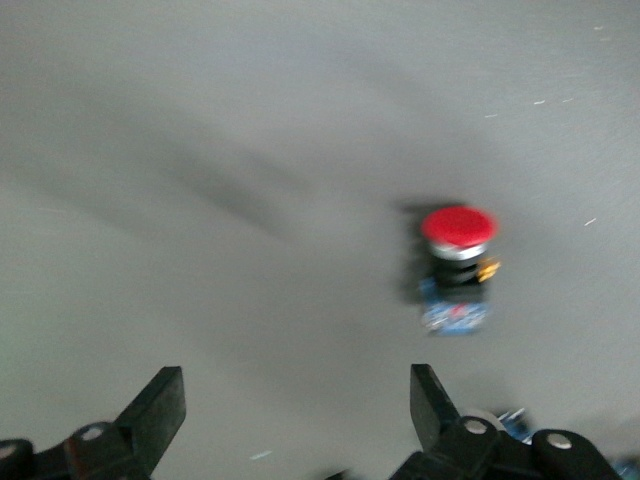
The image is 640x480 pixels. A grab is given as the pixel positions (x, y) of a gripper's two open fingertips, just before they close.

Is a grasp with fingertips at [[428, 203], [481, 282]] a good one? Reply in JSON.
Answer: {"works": false, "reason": "finger_hits_object"}

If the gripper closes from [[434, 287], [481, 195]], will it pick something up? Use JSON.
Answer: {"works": false, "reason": "finger_hits_object"}

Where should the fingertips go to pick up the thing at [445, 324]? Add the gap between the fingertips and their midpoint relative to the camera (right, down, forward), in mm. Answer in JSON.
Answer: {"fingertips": [[393, 270], [522, 245]], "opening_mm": 81, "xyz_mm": [86, 9, 248]}

